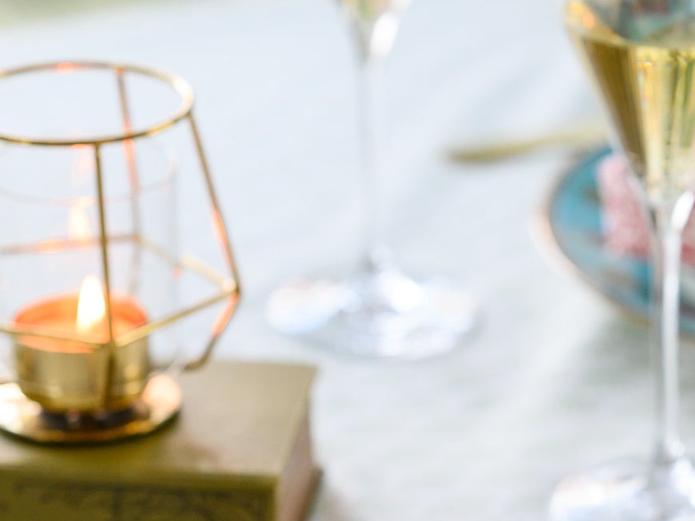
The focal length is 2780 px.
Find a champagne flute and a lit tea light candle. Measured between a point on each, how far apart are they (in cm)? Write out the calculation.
Champagne flute: at (670, 124), depth ≈ 91.0 cm
Lit tea light candle: at (75, 360), depth ≈ 91.2 cm
Gap in the image plane ≈ 21.0 cm
Depth gap = 91.2 - 91.0 = 0.2 cm
Straight-line distance = √(gap in the image plane² + depth gap²) = √(21.0² + 0.2²) = 21.0 cm
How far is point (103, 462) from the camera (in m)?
0.910
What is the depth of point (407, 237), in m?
1.215
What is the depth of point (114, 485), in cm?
90.5
